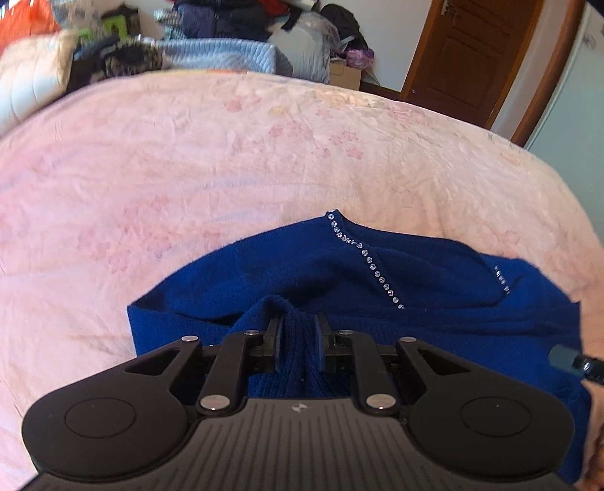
- Work out how far the pink bedspread at <226, 159> is from the camera's viewpoint. [mm] Tell me briefly.
- Maybe 293 mm.
- Find the depth of the spot at pixel <246, 353>. [mm] Tell me briefly.
- Around 87 mm.
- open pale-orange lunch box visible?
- No
- How far into the scene is the spot at pixel <364, 320>, counting from the camera (mm)? Tell me briefly.
- Approximately 171 mm.
- Which one is more distant from the lens: the small royal-blue knit sweater at <339, 279> or the spot at pixel <184, 88>? Tell me briefly.
- The spot at pixel <184, 88>, I'd say.
- Find a brown door and give the pixel.
- <464, 56>
